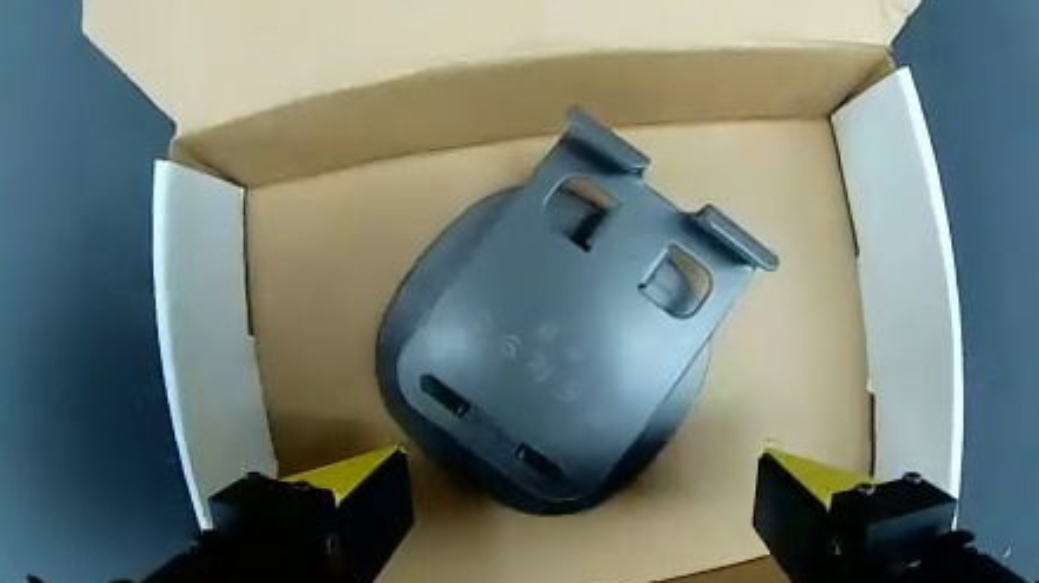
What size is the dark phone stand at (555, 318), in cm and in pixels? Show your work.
Actual span ≈ 8.0 cm
Endpoints: (442, 234), (687, 416)
Apparent span = √((687 − 442)² + (416 − 234)²) = 305 px
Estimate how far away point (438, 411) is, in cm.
10.8
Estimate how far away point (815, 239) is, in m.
0.135
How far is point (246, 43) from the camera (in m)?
0.083
